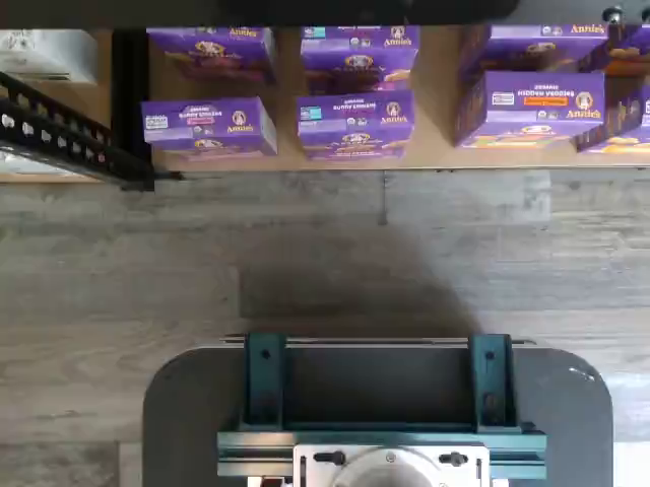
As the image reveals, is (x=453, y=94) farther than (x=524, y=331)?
No

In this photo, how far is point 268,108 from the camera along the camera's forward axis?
93.5cm

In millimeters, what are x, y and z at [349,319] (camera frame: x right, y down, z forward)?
(27, 107, 1014)

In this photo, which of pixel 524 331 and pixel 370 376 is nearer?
pixel 370 376

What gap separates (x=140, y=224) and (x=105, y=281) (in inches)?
4.41

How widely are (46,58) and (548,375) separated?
0.717m

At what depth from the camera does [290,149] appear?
0.935m

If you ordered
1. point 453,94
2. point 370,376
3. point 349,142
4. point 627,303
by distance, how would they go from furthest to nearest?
1. point 627,303
2. point 453,94
3. point 349,142
4. point 370,376

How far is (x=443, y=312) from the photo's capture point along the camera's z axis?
1010 mm

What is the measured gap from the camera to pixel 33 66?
814mm

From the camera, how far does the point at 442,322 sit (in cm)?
101.0

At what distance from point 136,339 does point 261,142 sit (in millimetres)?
436

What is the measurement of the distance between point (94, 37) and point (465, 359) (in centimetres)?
70.5

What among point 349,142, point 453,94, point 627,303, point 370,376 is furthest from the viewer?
point 627,303

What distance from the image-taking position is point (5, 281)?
103.4 centimetres

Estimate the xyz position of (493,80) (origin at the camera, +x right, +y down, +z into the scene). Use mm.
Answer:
(186, -203, 717)

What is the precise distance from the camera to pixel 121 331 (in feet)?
3.368

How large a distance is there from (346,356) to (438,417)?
0.391ft

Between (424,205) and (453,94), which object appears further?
(424,205)

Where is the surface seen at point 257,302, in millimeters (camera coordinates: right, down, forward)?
(-127, 81, 1018)

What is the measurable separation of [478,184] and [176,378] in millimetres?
584

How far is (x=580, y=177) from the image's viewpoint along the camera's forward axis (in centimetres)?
99.9

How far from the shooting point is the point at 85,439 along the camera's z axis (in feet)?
3.386
